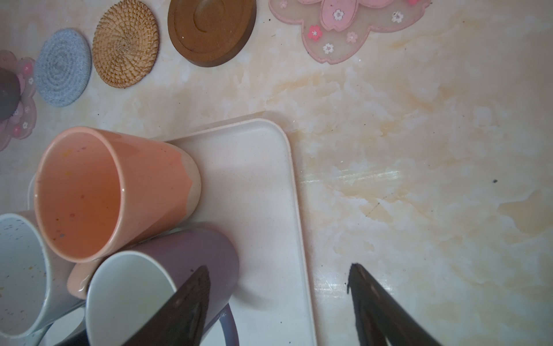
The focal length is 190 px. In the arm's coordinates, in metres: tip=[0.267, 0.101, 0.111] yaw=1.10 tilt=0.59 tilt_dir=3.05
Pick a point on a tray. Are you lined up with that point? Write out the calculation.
Tray: at (240, 154)
Spot straight below the gripper: (301, 233)
Error right in the image: about -0.064 m
Error up in the image: about 0.074 m
Image right, in the arm's axes = (cos(yaw), sin(yaw)) = (cos(1.10), sin(1.10)) = (0.454, 0.891)
Image up, in the arm's axes = (-sin(yaw), cos(yaw)) = (-0.891, 0.454)
Move = error right * image right + error up * image up = -0.064 * (0.454, 0.891) + 0.074 * (-0.891, 0.454) = (-0.095, -0.023) m
Goal = tip + move = (0.267, 0.101) + (-0.095, -0.023) = (0.172, 0.078) m
Length of the move = sqrt((-0.095)^2 + (-0.023)^2) = 0.098 m
Lined up (within 0.02 m)? 0.098 >= 0.02, so no
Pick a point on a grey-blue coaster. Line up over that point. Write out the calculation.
Grey-blue coaster: at (64, 65)
Spot straight below the gripper: (301, 233)
Error right in the image: about -0.337 m
Error up in the image: about 0.199 m
Image right, in the arm's axes = (cos(yaw), sin(yaw)) = (cos(1.10), sin(1.10)) = (0.454, 0.891)
Image up, in the arm's axes = (-sin(yaw), cos(yaw)) = (-0.891, 0.454)
Move = error right * image right + error up * image up = -0.337 * (0.454, 0.891) + 0.199 * (-0.891, 0.454) = (-0.330, -0.210) m
Goal = tip + move = (0.267, 0.101) + (-0.330, -0.210) = (-0.063, -0.109) m
Length of the move = sqrt((-0.330)^2 + (-0.210)^2) = 0.391 m
Lined up before moving (within 0.02 m)? 0.391 >= 0.02, so no
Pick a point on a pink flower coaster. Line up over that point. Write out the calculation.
Pink flower coaster: at (338, 23)
Spot straight below the gripper: (301, 233)
Error right in the image: about 0.038 m
Error up in the image: about 0.192 m
Image right, in the arm's axes = (cos(yaw), sin(yaw)) = (cos(1.10), sin(1.10)) = (0.454, 0.891)
Image up, in the arm's axes = (-sin(yaw), cos(yaw)) = (-0.891, 0.454)
Move = error right * image right + error up * image up = 0.038 * (0.454, 0.891) + 0.192 * (-0.891, 0.454) = (-0.154, 0.121) m
Goal = tip + move = (0.267, 0.101) + (-0.154, 0.121) = (0.113, 0.222) m
Length of the move = sqrt((-0.154)^2 + 0.121^2) = 0.196 m
Lined up before moving (within 0.02 m)? 0.196 >= 0.02, so no
